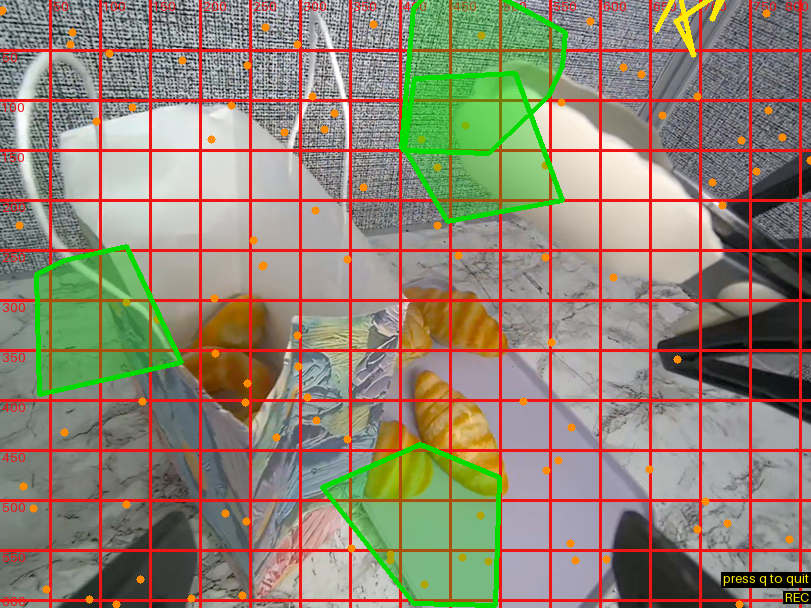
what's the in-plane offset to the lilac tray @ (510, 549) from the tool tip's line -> Right: 107 mm; down: 294 mm
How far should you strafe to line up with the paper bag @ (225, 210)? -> Left: 140 mm
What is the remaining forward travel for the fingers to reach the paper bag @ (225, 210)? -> 286 mm
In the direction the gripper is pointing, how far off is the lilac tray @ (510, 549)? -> 195 mm
